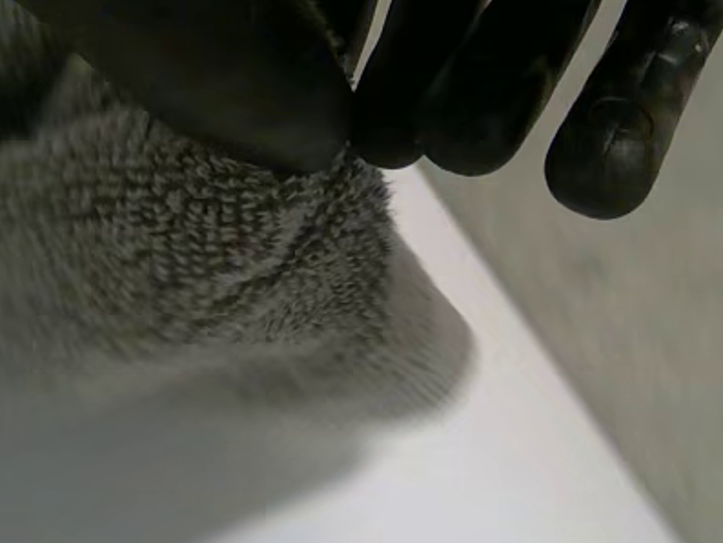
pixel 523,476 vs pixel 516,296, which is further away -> pixel 516,296
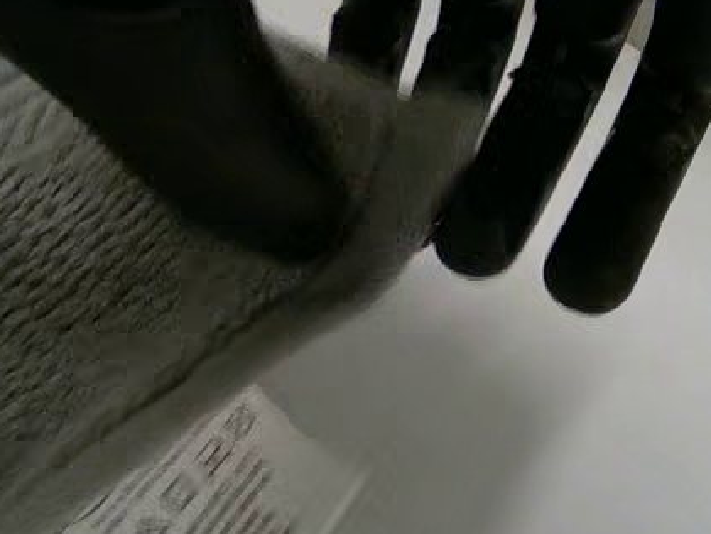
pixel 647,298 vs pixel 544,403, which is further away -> pixel 647,298
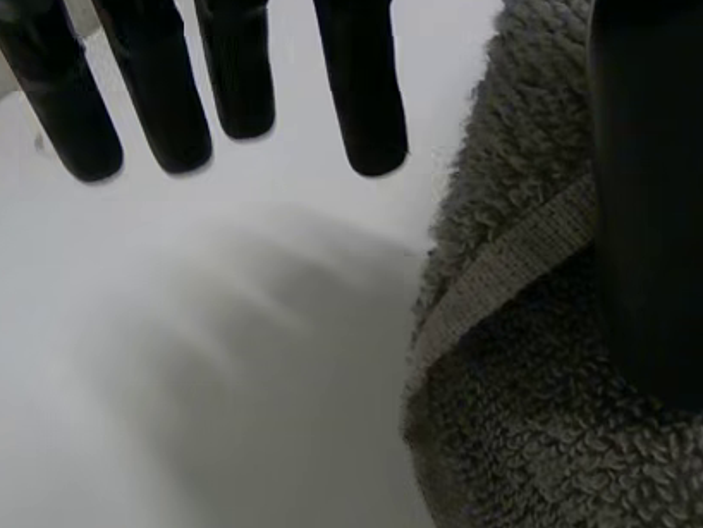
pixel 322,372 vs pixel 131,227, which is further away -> pixel 131,227
